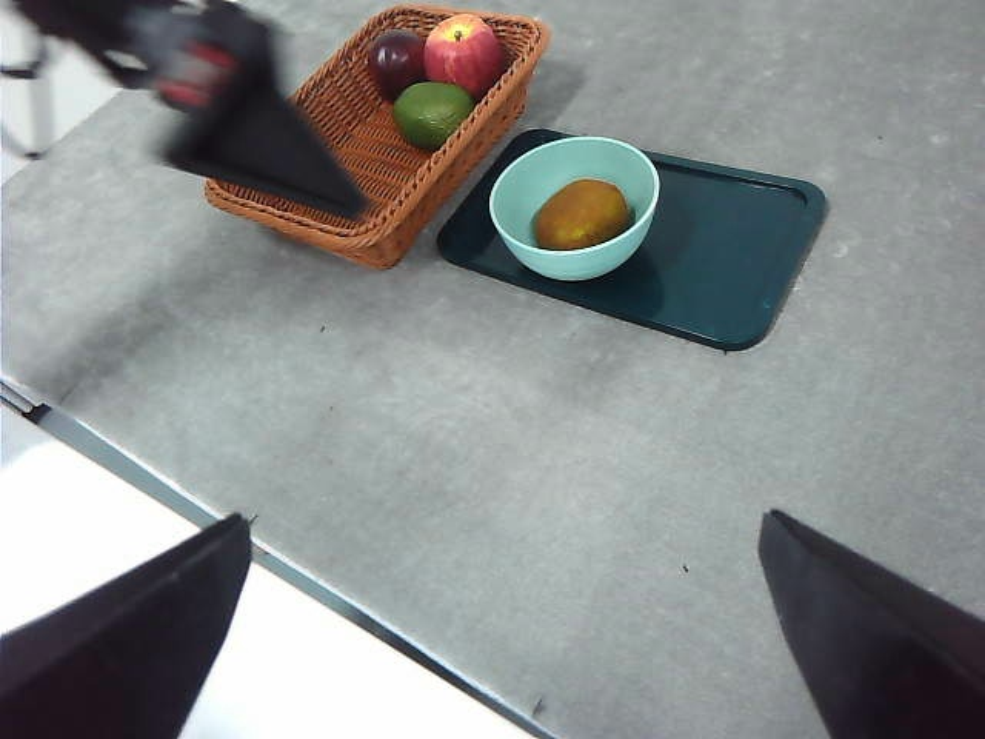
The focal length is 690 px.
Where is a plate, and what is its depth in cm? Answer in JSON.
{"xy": [741, 264], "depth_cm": 49.4}
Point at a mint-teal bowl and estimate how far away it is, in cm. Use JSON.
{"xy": [522, 216], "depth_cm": 52.6}
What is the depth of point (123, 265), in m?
0.631
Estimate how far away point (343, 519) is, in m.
0.442
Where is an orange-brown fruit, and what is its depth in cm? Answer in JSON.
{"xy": [582, 213], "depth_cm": 48.9}
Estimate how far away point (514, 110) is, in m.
0.623
